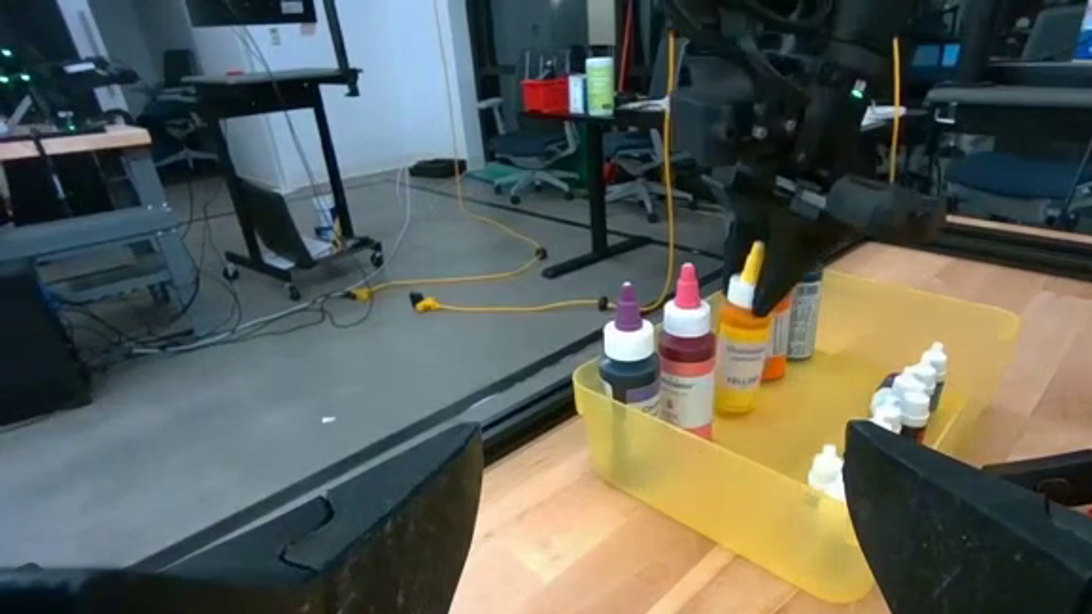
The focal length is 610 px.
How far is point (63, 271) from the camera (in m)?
2.787
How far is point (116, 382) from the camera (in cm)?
227.4
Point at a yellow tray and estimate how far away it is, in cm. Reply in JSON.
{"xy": [724, 482], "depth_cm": 30.2}
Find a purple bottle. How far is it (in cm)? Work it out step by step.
Pixel: (631, 361)
Edge pixels: (629, 282), (629, 403)
Size in pixels = 403 - 282 = 121 px
Real size ≈ 6.8 cm
Distance from the camera = focal length · real size / size in pixels = 610 · 6.8 / 121 = 34.3 cm
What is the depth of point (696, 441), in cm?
30.1
